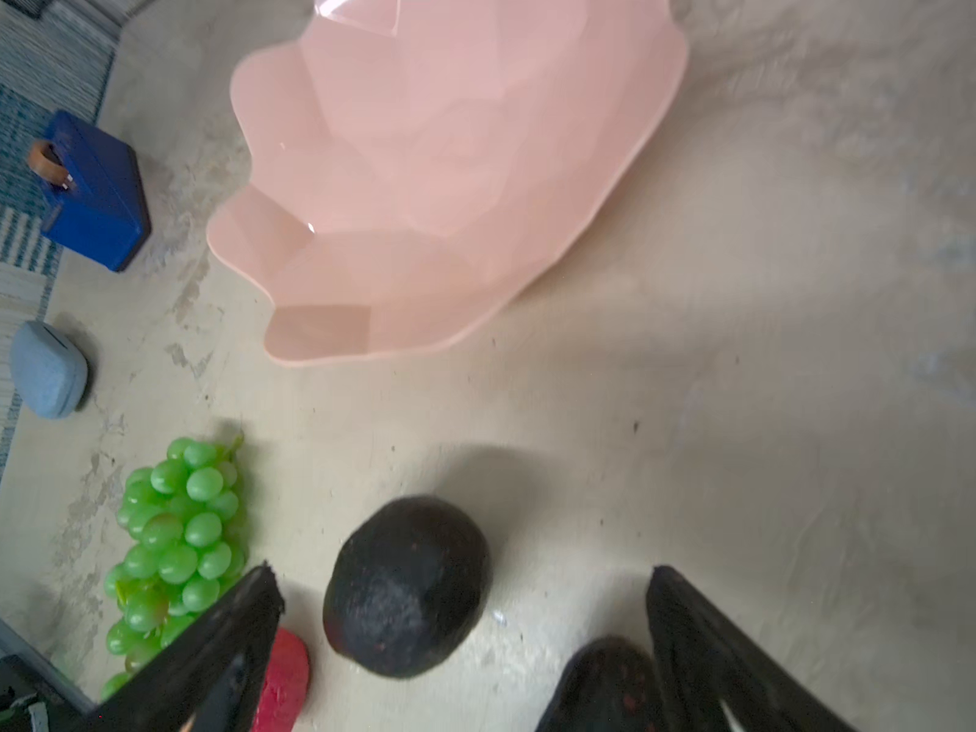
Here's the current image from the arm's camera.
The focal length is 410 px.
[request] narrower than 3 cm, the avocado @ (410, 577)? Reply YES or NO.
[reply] NO
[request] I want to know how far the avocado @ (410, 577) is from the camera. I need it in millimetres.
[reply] 148 mm
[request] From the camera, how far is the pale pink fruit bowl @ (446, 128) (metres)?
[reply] 0.254 m
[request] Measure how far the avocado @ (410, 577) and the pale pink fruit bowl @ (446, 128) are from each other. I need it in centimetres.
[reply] 23.3 cm
